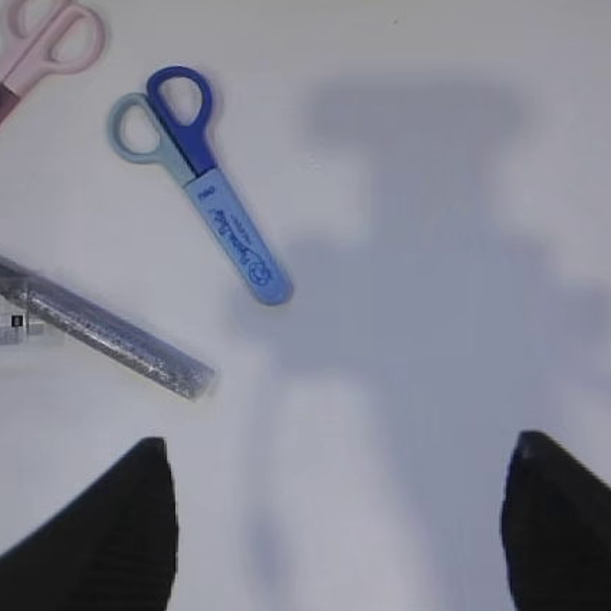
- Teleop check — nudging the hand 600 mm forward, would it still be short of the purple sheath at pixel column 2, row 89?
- no
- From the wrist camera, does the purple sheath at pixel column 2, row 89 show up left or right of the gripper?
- Going by the photo, left.
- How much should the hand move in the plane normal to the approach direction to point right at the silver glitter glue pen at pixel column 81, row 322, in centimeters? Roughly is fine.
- Shift 11 cm to the left and 6 cm down.
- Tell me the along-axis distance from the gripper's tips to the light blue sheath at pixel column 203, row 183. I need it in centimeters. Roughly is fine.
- 22 cm.
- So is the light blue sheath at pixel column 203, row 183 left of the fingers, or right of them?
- Easy: left.
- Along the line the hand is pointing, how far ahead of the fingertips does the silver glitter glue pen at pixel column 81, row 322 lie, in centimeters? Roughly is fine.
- 19 cm more.
